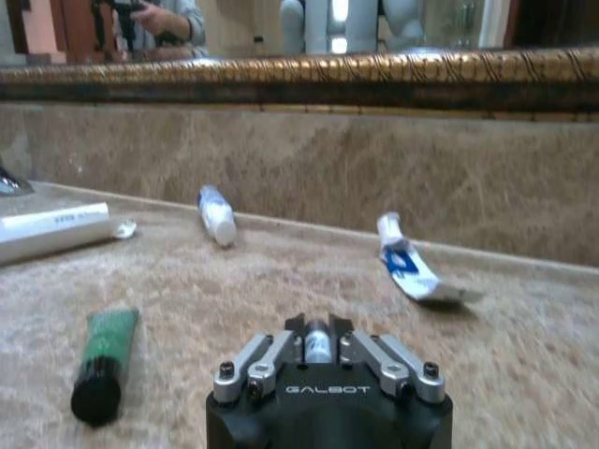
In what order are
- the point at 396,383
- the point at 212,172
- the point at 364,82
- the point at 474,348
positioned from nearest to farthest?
the point at 396,383 < the point at 474,348 < the point at 364,82 < the point at 212,172

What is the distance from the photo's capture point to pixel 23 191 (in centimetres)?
58.6

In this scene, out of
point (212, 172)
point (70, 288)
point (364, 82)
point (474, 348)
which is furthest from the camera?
point (212, 172)

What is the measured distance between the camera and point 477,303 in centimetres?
28.9

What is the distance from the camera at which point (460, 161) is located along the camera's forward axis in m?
0.374

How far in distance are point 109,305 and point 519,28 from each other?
155.5 centimetres

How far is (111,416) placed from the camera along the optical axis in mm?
181

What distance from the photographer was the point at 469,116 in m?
0.362

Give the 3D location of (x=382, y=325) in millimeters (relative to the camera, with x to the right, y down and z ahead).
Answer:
(69, 60, 259)

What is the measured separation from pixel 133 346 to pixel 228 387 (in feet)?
0.502

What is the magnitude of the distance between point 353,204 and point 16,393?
364mm

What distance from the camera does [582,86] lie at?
315 millimetres

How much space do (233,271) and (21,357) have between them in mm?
178

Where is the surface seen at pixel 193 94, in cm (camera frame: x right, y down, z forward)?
(-17.3, -16.4, 48.3)

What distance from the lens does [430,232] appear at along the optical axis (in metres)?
0.401

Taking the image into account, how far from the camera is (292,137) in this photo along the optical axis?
17.41 inches

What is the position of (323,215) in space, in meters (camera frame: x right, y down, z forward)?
(0.032, -0.017, 0.449)

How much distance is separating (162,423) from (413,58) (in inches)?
14.47

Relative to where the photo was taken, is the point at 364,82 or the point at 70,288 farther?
the point at 364,82

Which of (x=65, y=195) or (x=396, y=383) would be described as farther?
(x=65, y=195)

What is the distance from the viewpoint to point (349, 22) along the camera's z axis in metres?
1.121

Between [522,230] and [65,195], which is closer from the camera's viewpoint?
[522,230]

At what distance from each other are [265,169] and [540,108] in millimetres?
350
